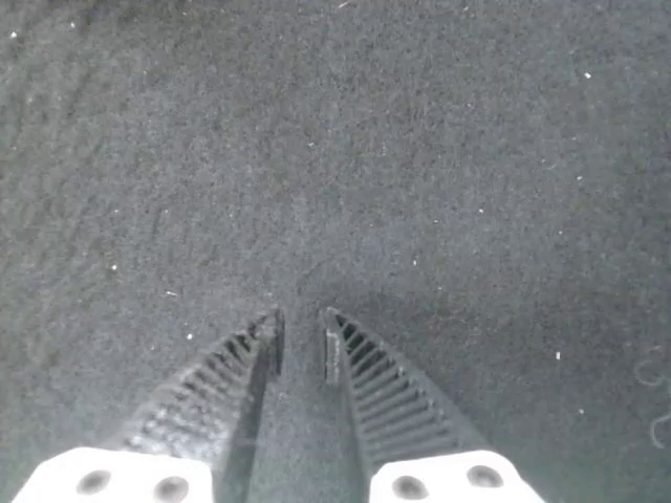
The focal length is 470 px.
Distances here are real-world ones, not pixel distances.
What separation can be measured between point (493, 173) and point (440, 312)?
47 mm

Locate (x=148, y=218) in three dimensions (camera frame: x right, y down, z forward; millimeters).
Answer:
(-61, -9, 161)

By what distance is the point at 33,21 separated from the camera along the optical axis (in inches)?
6.54

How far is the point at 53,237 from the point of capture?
0.164m

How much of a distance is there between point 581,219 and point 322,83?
0.092 m

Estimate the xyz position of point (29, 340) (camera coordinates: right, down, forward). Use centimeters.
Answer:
(-10.3, 3.2, 16.4)

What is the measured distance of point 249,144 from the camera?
0.520 feet

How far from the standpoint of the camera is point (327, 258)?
15.5 centimetres

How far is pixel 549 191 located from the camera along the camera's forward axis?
14.9cm

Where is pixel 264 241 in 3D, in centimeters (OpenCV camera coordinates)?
(-2.1, -0.2, 15.7)

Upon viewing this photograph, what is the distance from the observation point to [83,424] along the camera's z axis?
0.528ft

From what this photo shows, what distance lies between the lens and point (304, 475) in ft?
0.512

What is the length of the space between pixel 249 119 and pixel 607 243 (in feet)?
0.394

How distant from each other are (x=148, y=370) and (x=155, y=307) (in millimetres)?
21

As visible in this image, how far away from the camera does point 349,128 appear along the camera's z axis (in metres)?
0.155

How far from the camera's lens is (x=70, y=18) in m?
0.166

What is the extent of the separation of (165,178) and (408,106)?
8.4cm

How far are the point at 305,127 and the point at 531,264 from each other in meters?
0.084
